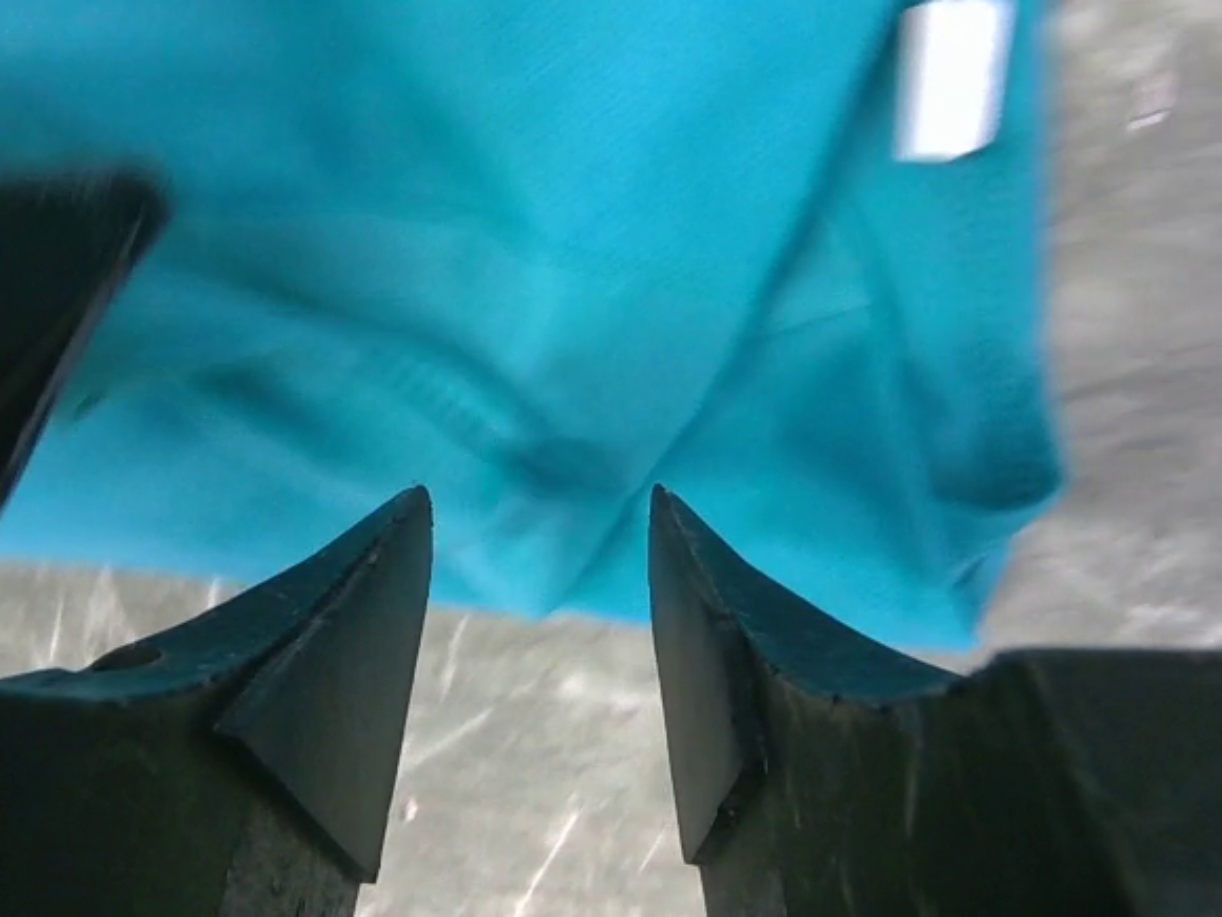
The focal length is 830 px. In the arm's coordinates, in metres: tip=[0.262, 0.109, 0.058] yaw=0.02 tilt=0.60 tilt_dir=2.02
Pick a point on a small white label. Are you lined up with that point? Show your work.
Small white label: at (951, 76)
Spot straight below the gripper: (592, 434)
Error right in the picture ≈ 0.064 m
Error up in the picture ≈ 0.074 m
Picture right, in the arm's axes = (cos(yaw), sin(yaw)) = (cos(0.02), sin(0.02)) = (1.000, 0.020)
Picture up, in the arm's axes = (-sin(yaw), cos(yaw)) = (-0.020, 1.000)
Move = error right × picture right + error up × picture up = 0.064 × (1.000, 0.020) + 0.074 × (-0.020, 1.000) = (0.063, 0.075) m
New position = tip + move = (0.262, 0.109) + (0.063, 0.075) = (0.325, 0.184) m
Length of the move = √(0.063² + 0.075²) = 0.098 m
Lined up (within 0.02 m)? 0.098 ≥ 0.02, so no
